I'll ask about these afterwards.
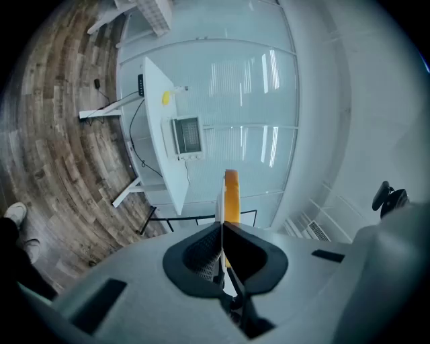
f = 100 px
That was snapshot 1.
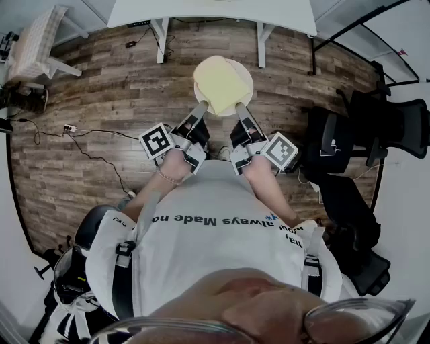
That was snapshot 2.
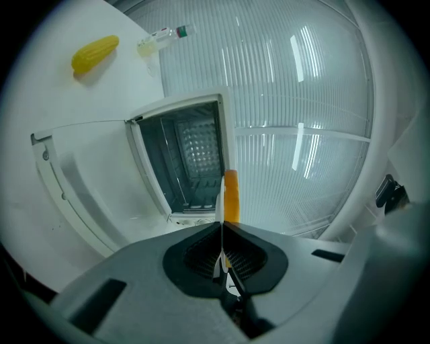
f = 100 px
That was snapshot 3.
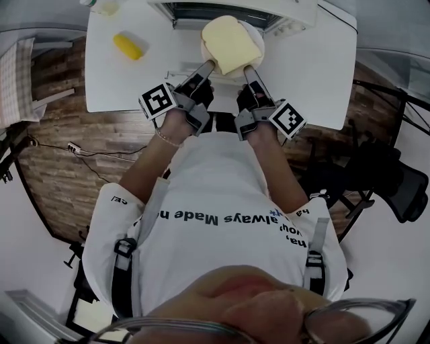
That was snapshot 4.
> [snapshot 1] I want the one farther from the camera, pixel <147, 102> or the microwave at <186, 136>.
microwave at <186, 136>
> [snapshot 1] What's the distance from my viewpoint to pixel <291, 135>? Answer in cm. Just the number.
120.6
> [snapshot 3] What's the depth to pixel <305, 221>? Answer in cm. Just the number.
76.1
